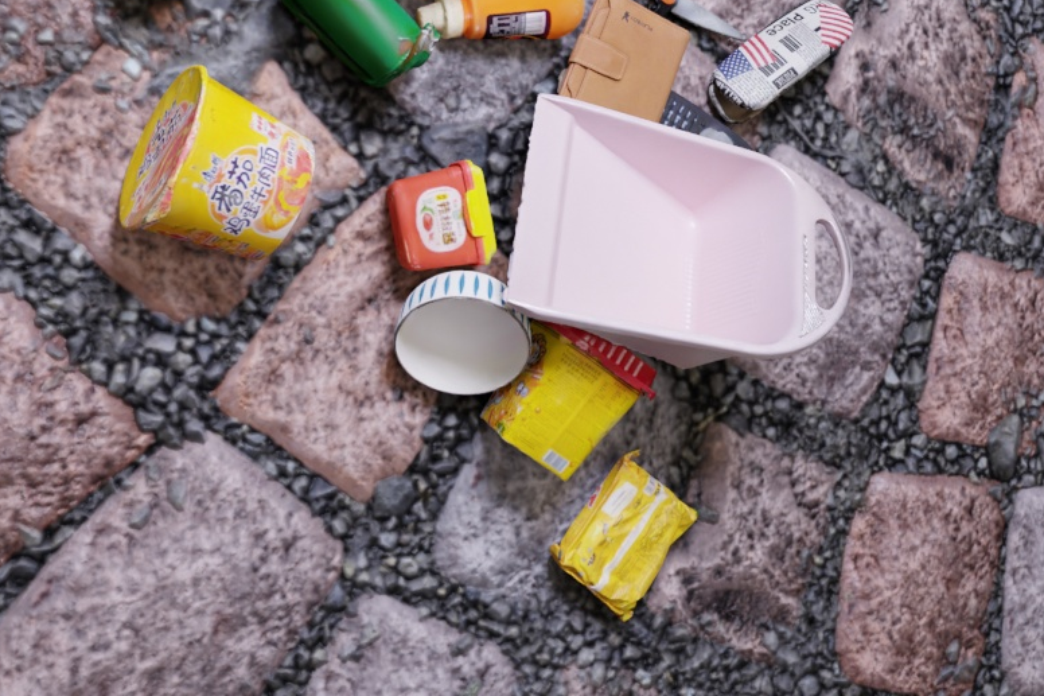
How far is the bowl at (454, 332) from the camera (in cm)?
105.8
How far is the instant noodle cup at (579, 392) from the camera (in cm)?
108.4
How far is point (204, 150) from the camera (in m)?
0.912
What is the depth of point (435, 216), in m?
1.022
